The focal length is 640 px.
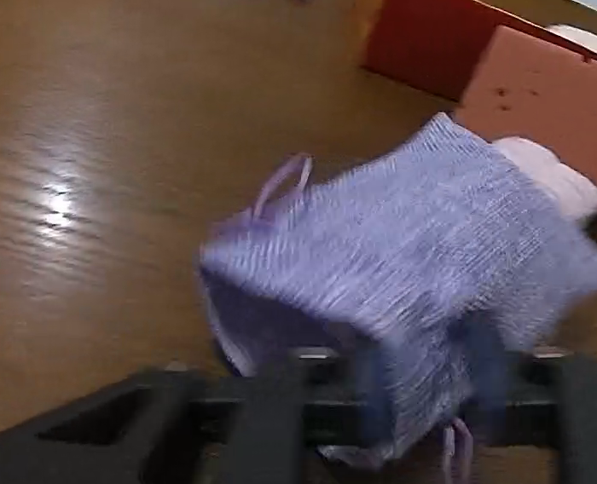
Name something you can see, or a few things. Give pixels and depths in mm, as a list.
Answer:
- purple knitted cloth (403, 256): 146 mm

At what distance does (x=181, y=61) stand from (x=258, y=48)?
0.065 m

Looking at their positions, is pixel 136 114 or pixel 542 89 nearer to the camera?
pixel 136 114

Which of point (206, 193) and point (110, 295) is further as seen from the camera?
point (206, 193)

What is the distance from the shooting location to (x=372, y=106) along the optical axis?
1.167ft

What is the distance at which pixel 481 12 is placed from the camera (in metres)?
0.361

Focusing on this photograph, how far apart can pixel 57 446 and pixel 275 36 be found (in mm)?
352

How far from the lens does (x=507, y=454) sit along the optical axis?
182 mm

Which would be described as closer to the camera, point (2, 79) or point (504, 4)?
point (2, 79)

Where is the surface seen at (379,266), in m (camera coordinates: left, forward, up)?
(-0.018, 0.145, -0.006)

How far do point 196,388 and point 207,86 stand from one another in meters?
0.234

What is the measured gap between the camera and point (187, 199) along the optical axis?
0.770 ft

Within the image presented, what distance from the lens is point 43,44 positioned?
28.6 cm

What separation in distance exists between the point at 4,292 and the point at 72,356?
30 mm

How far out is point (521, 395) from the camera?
0.295ft

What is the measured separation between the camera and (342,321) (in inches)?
5.45

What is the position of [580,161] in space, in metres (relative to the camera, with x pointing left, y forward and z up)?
(-0.141, 0.296, 0.039)

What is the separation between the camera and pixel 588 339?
0.244 m
